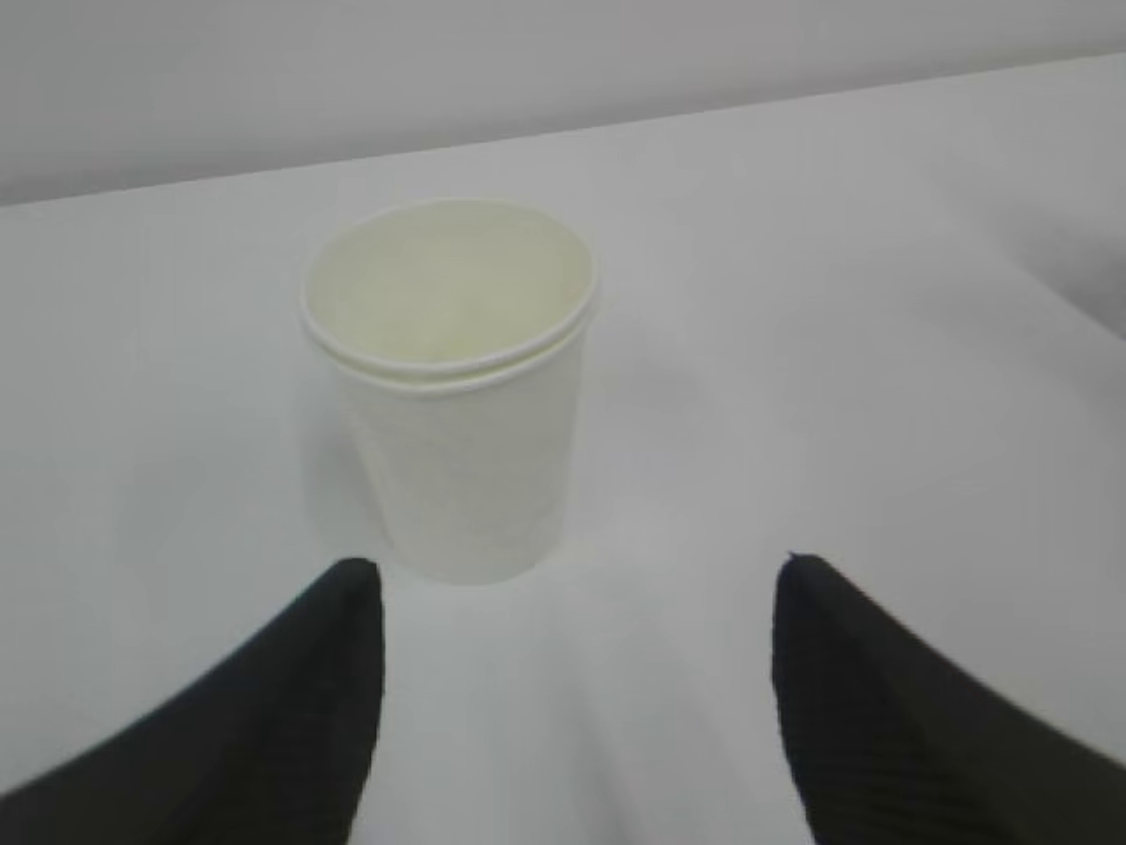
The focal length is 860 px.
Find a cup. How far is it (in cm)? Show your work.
Pixel: (447, 308)
Edge pixels: (409, 563), (462, 199)
Span in the image = √((462 - 409)² + (563 - 199)²) = 368 px
Actual span ≈ 10.1 cm
Depth = focal length · actual span / span in the image = 860 · 10.1 / 368 = 23.6 cm
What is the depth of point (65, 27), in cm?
37.7
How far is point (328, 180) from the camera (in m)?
0.427
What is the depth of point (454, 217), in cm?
23.1
